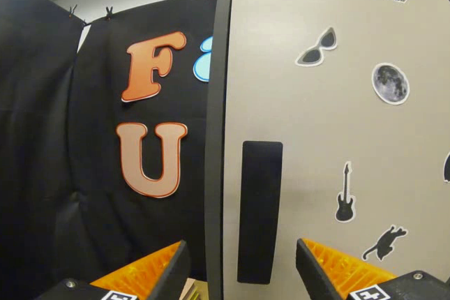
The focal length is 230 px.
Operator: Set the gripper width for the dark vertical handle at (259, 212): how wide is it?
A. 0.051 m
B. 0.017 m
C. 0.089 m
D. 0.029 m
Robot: D
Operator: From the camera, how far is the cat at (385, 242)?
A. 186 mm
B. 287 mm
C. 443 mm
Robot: A
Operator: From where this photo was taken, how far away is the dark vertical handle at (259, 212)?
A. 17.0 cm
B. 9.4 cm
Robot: A
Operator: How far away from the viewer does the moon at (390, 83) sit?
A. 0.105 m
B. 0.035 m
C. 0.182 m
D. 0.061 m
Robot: C
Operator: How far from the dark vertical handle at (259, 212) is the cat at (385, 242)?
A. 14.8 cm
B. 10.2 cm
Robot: A
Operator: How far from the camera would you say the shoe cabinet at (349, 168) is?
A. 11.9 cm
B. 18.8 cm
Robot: B
